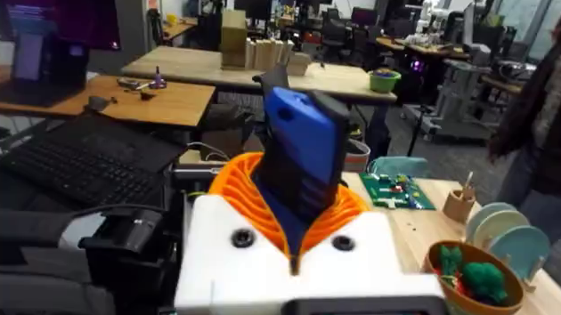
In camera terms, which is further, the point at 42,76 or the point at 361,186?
the point at 42,76

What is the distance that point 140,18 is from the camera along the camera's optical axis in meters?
2.604

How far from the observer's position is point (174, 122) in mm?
1358

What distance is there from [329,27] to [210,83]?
3.588 metres

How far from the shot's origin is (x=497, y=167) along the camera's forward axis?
10.345 ft

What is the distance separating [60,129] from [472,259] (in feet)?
3.289

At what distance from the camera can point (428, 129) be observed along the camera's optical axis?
3.723 meters

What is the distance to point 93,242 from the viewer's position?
0.327 meters

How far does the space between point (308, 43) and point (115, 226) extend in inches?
208.25

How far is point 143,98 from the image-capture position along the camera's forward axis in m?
1.563

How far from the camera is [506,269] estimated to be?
516 mm

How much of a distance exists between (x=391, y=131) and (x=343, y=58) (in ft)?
6.429

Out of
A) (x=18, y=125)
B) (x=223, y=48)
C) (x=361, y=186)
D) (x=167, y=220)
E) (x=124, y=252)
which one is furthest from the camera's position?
(x=223, y=48)

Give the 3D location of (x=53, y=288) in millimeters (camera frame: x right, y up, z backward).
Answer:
(-238, -138, -346)

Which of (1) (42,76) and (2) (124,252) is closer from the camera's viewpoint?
(2) (124,252)

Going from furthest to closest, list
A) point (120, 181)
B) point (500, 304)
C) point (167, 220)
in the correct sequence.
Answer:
point (120, 181)
point (500, 304)
point (167, 220)

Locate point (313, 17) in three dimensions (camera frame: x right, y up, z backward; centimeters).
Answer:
(53.9, 232.6, -535.8)

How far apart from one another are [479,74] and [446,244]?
3758 mm

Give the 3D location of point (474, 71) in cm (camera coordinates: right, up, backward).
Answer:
(214.0, 95.1, -355.9)

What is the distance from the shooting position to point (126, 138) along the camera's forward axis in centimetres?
86.9

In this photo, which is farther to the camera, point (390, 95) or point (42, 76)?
point (390, 95)

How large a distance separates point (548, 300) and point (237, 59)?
90.75 inches

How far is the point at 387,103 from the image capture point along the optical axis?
2.251 m
